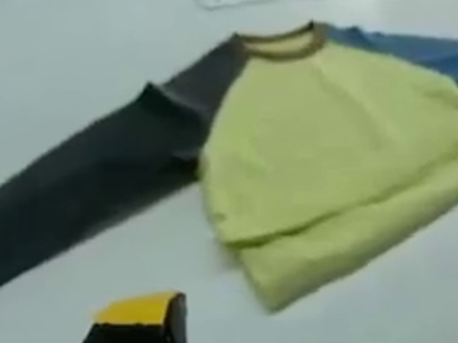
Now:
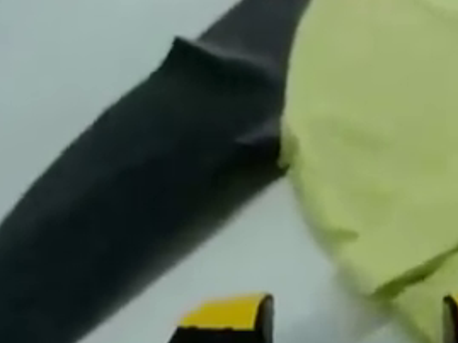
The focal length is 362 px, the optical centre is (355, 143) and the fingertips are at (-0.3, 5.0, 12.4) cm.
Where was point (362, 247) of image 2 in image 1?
[228, 224]
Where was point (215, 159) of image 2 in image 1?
[160, 162]
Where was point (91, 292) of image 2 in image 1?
[65, 233]
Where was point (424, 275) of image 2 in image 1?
[259, 244]
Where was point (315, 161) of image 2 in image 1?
[217, 175]
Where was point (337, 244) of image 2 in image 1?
[216, 221]
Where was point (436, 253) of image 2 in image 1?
[267, 233]
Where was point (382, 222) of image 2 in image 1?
[244, 213]
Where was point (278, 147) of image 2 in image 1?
[196, 164]
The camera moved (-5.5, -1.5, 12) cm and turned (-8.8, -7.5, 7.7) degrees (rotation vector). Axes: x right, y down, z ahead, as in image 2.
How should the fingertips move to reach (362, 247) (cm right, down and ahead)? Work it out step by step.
In image 1: (228, 224)
Lens distortion: too large to triangulate
Estimated depth ≈ 15.2 cm
Right of the camera = (x - centre x) × depth / focal length = (362 - 355) × 15.2 / 362 = 0.3 cm
Down from the camera = (y - centre y) × depth / focal length = (247 - 143) × 15.2 / 362 = 4.4 cm
Offset = (right, down, depth) - fingertips = (0.3, 4.4, 15.2) - (-0.3, 5.0, 12.4) = (0.6, -0.6, 2.8) cm
Would closing now pinch that exact spot? no
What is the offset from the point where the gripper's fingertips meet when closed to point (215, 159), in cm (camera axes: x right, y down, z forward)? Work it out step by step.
In image 1: (160, 162)
Lens distortion: too large to triangulate
Estimated depth ≈ 18.1 cm
Right of the camera ≈ -7.4 cm
Down from the camera ≈ 0.9 cm
Offset = (right, down, depth) - fingertips = (-7.4, 0.9, 18.1) - (-0.3, 5.0, 12.4) = (-7.1, -4.1, 5.7) cm
Would closing now pinch that exact spot? no
